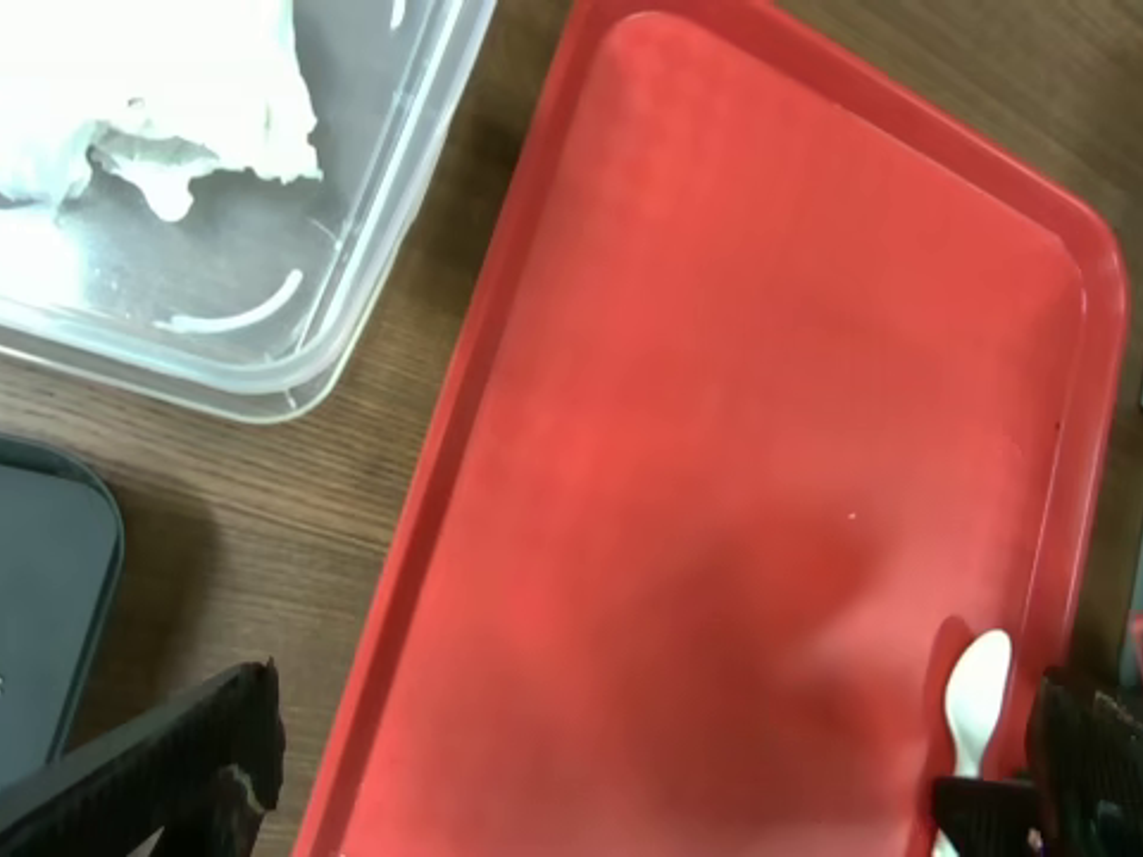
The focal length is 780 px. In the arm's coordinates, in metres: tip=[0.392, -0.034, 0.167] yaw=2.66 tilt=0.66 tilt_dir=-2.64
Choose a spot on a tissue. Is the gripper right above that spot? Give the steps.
Tissue: at (186, 120)
Going straight down, the gripper lands at: (445, 568)
Gap right in the picture ≈ -0.076 m
Gap up in the picture ≈ 0.123 m
Picture right, in the arm's axes = (cos(yaw), sin(yaw)) = (cos(2.66), sin(2.66)) = (-0.886, 0.463)
Picture up, in the arm's axes = (-sin(yaw), cos(yaw)) = (-0.463, -0.886)
Move = gap right * picture right + gap up * picture up = -0.076 * (-0.886, 0.463) + 0.123 * (-0.463, -0.886) = (0.010, -0.144) m
Target = tip + move = (0.392, -0.034) + (0.010, -0.144) = (0.402, -0.178) m
Length of the move = sqrt(0.010^2 + (-0.144)^2) = 0.144 m
Lined up (within 0.02 m)? 0.144 >= 0.02, so no
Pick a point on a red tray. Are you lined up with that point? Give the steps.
Red tray: at (732, 429)
Going straight down, the gripper lands at: (445, 568)
Gap right in the picture ≈ 0.108 m
Gap up in the picture ≈ 0.051 m
Picture right, in the arm's axes = (cos(yaw), sin(yaw)) = (cos(2.66), sin(2.66)) = (-0.886, 0.463)
Picture up, in the arm's axes = (-sin(yaw), cos(yaw)) = (-0.463, -0.886)
Move = gap right * picture right + gap up * picture up = 0.108 * (-0.886, 0.463) + 0.051 * (-0.463, -0.886) = (-0.119, 0.005) m
Target = tip + move = (0.392, -0.034) + (-0.119, 0.005) = (0.273, -0.029) m
Length of the move = sqrt((-0.119)^2 + 0.005^2) = 0.119 m
Lined up (within 0.02 m)? 0.119 >= 0.02, so no
